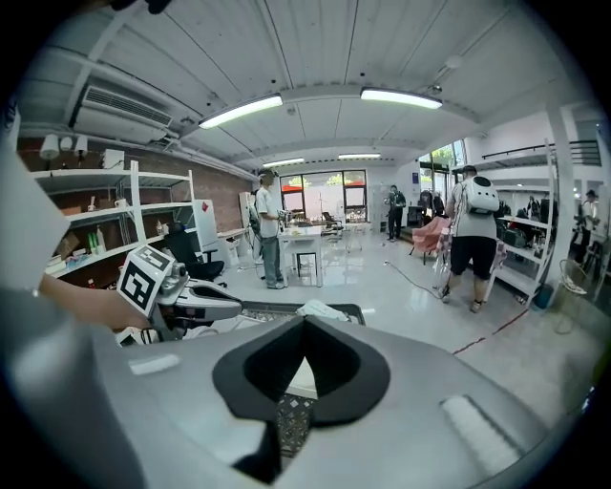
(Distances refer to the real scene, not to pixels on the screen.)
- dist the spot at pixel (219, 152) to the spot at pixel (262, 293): 3.6 metres
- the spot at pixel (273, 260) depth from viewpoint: 2.0 metres
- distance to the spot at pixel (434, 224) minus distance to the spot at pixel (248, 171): -1.9 metres
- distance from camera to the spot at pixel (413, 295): 1.5 metres
